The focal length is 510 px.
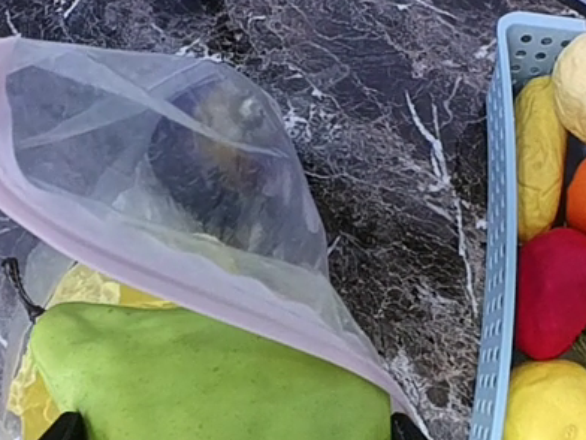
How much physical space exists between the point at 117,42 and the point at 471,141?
31.4 cm

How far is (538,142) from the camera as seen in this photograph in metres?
0.300

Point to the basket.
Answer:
(498,273)

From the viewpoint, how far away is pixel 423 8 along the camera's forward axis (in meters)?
0.397

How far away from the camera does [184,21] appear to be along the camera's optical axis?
0.421m

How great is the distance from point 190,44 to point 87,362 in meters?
0.369

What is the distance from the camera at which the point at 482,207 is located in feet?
1.126

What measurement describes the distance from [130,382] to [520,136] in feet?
0.984

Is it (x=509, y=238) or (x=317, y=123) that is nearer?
(x=509, y=238)

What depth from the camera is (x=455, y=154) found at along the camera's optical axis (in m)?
0.357

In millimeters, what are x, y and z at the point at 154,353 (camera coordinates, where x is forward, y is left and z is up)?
(89, 25, -25)

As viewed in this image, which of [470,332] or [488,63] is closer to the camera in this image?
[470,332]

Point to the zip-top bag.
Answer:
(144,166)

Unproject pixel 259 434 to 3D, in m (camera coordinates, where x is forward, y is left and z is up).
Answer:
(0.075, 0.005, -0.033)

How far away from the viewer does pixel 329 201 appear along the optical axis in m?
0.357

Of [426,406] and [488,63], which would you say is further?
[488,63]

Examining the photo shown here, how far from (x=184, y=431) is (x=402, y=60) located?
1.189 feet

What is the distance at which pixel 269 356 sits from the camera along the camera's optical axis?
3.50 inches

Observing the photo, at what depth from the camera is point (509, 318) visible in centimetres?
24.0
